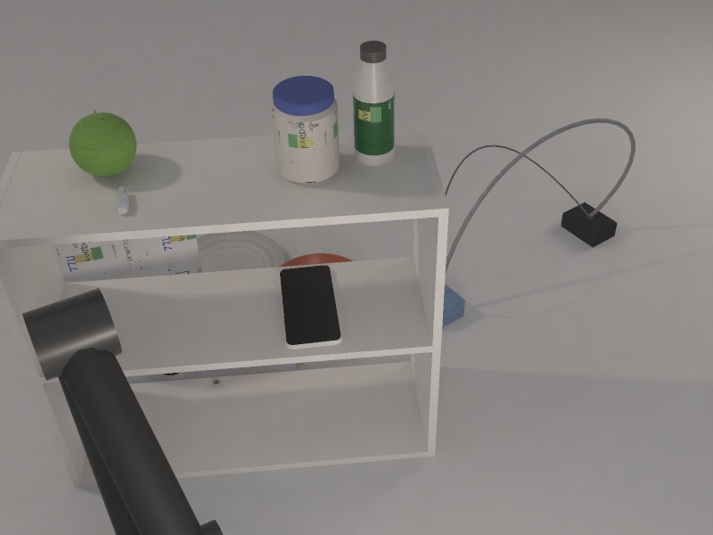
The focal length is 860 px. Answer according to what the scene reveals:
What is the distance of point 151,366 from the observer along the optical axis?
1103 mm

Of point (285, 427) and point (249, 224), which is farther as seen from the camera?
point (285, 427)

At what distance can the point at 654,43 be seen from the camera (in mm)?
2264

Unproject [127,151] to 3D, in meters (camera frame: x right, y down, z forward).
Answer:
(-0.271, -0.137, 1.011)

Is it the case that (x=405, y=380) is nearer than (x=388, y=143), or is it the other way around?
(x=388, y=143)

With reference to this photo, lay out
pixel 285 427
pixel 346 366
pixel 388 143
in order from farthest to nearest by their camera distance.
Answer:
pixel 346 366 → pixel 285 427 → pixel 388 143

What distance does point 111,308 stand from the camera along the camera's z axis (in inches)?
46.81

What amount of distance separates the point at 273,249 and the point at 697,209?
2.774 feet

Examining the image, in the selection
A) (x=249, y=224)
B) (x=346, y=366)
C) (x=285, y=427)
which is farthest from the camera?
(x=346, y=366)

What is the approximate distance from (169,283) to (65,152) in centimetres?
24.2

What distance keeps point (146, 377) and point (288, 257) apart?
36.9 cm

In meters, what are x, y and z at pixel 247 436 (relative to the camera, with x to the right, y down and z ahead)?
(-0.165, 0.254, 1.292)

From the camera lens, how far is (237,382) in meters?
1.376

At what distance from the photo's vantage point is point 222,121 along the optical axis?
2.014 m

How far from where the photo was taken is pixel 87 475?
49.03 inches

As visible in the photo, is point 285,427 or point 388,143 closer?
point 388,143

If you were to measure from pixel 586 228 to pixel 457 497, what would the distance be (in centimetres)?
63.9

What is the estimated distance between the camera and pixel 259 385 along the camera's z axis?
4.492ft

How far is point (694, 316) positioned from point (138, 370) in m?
0.944

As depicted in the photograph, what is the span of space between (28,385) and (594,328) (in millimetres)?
948

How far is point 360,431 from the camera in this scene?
129.5 cm

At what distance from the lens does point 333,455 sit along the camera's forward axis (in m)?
1.262

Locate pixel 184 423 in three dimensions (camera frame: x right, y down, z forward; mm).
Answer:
(-264, 240, 1314)
